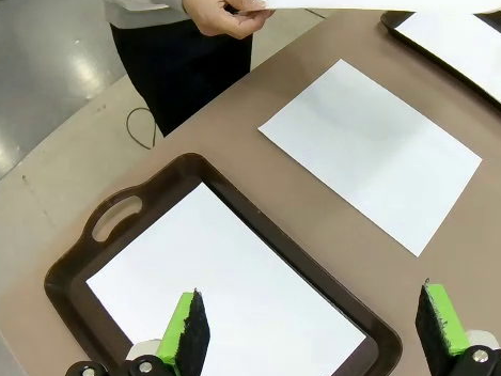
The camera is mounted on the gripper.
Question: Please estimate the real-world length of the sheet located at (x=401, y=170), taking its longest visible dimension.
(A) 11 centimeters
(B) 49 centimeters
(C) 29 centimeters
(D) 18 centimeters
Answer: (C)

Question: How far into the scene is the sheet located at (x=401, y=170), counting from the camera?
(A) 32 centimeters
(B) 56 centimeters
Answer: (B)

